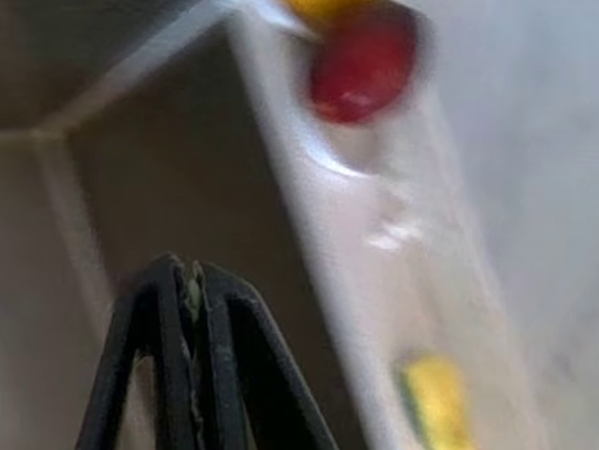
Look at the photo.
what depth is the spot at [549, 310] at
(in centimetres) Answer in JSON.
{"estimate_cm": 63.3}
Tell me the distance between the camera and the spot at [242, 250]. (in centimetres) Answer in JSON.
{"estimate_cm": 60.3}
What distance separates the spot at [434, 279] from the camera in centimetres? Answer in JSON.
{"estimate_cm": 66.0}
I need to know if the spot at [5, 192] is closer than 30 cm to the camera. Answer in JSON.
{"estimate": false}
